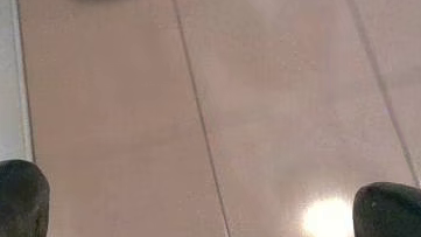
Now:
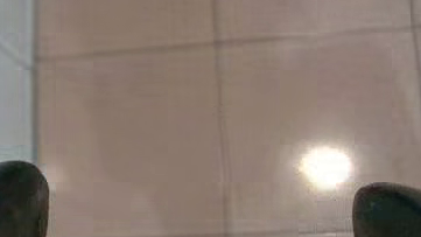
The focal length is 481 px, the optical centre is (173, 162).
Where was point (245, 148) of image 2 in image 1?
[243, 218]
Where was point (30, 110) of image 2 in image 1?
hidden
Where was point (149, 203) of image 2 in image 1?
out of view
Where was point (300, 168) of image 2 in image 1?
[299, 229]
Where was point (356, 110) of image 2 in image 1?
[341, 167]
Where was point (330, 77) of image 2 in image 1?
[312, 140]
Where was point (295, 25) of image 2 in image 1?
[271, 98]
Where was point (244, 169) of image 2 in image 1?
out of view
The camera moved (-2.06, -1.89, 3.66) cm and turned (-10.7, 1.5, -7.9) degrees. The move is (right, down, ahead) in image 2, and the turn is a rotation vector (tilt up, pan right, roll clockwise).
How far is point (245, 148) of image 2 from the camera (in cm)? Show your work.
In image 1: (243, 218)
Lens distortion: small
With the camera's turn undone = (243, 218) rotated by (10.7, -1.5, 7.9) degrees = (228, 136)
Parallax in x = 228 - 245 = -17 px
Pixels from centre = 228 - 173 = 55 px
Depth = (focal length * move right - pixels from centre * move ahead) / parallax = (481 * (-2.06) - 55 * 3.66) / (-17) = (-990.86 - 201.3) / (-17) = -1192.16 / (-17) = 70.1 cm
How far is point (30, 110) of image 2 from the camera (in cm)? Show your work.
In image 1: hidden, so can't triangulate
Estimated depth ~ 68.2 cm
